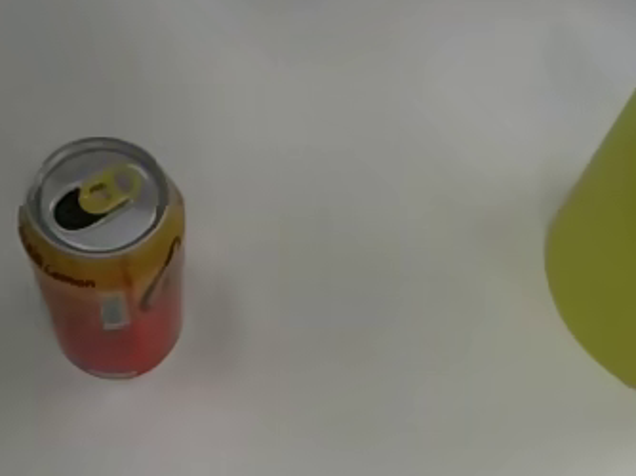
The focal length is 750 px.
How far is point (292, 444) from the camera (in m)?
0.376
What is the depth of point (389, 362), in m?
0.399
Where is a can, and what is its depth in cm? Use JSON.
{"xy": [105, 256], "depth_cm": 27.5}
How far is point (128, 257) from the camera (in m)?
0.278
